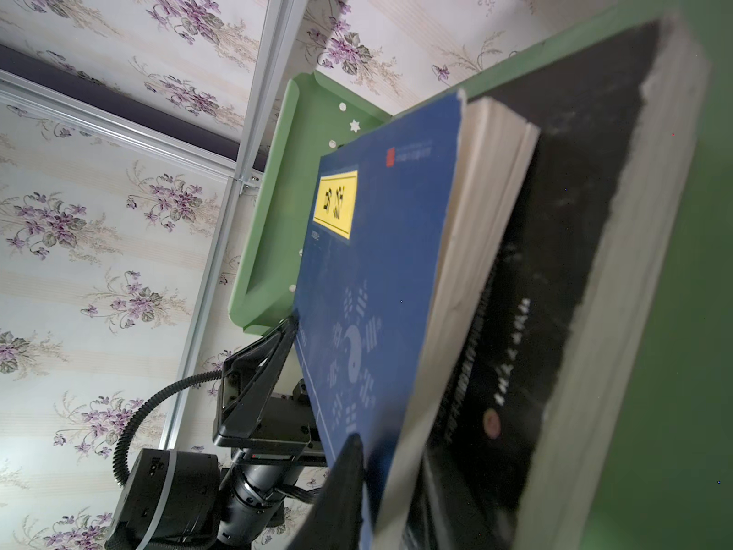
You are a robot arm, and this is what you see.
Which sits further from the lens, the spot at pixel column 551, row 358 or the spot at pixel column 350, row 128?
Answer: The spot at pixel column 350, row 128.
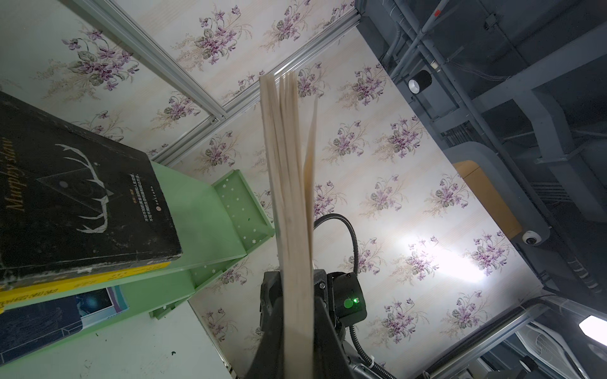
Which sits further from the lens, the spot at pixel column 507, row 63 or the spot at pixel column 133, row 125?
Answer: The spot at pixel column 507, row 63.
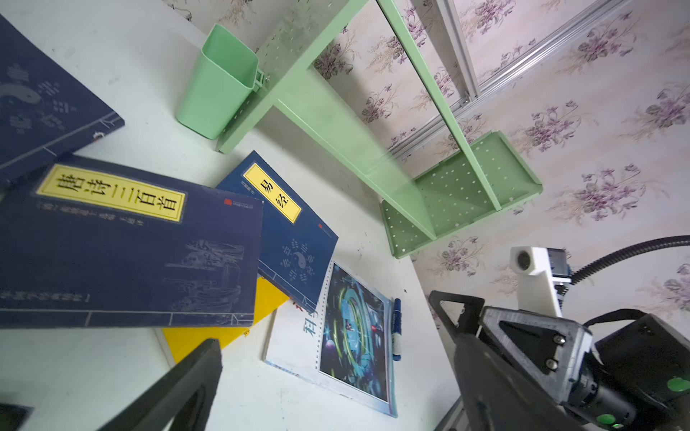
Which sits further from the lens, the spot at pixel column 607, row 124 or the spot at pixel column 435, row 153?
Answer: The spot at pixel column 435, row 153.
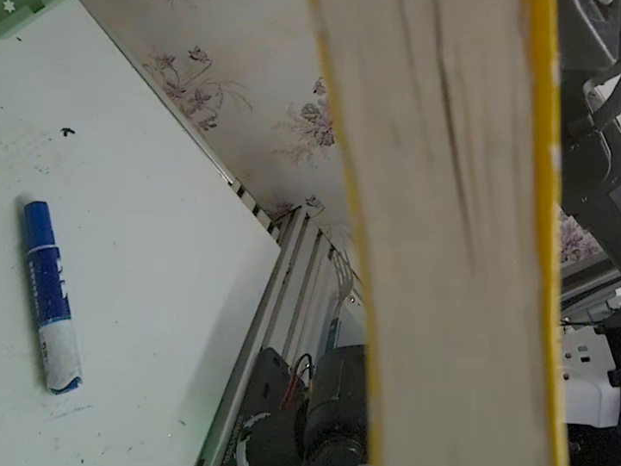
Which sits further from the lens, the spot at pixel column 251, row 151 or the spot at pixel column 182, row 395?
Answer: The spot at pixel column 251, row 151.
